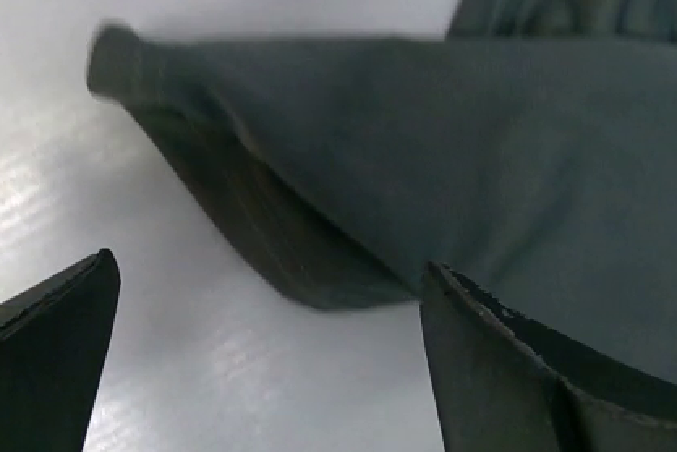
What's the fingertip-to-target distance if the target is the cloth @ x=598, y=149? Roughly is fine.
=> 14 cm
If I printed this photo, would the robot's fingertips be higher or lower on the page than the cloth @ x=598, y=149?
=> lower
